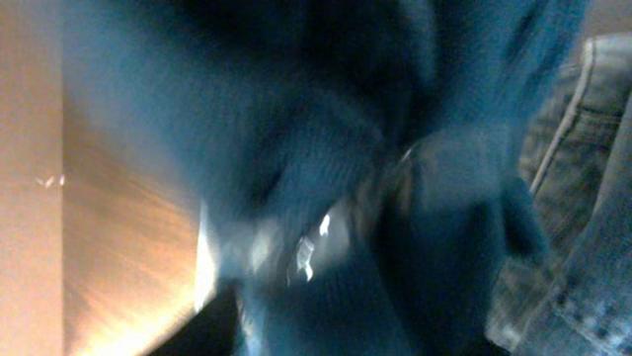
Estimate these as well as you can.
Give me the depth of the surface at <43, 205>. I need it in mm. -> Depth: 613 millimetres.
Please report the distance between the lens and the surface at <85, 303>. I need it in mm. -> Roughly 583 millimetres.
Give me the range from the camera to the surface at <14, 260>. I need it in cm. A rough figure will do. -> Around 59 centimetres.
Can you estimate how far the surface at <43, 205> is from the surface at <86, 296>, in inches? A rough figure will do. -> The distance is about 8 inches.
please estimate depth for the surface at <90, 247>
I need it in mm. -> Somewhere near 565 millimetres.
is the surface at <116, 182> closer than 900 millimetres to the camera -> yes
